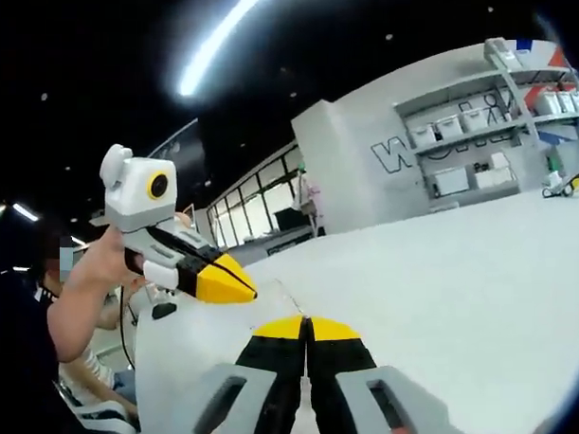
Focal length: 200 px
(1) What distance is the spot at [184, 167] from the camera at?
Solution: around 83.4 cm
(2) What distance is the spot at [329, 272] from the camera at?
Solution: around 53.9 cm
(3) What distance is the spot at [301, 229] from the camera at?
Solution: around 299.5 cm
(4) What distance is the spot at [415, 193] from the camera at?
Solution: around 229.3 cm
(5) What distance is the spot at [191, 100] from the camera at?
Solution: around 210.6 cm
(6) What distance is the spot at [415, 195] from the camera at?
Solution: around 230.1 cm
